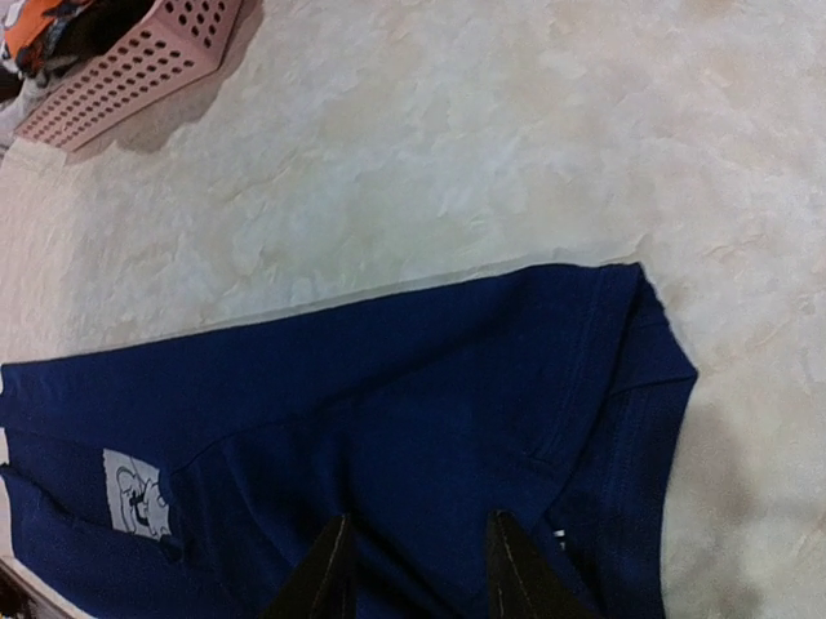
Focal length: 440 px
- Against the navy garment near 525,392, is the basket near 176,45 positioned right or left in this shot?
- left
- Seen from the camera, does the basket near 176,45 appear closer or farther than the navy garment near 525,392?
- farther
- Starting at the basket near 176,45 in the picture, would you move down or up to reach the navy garment near 525,392?
- down
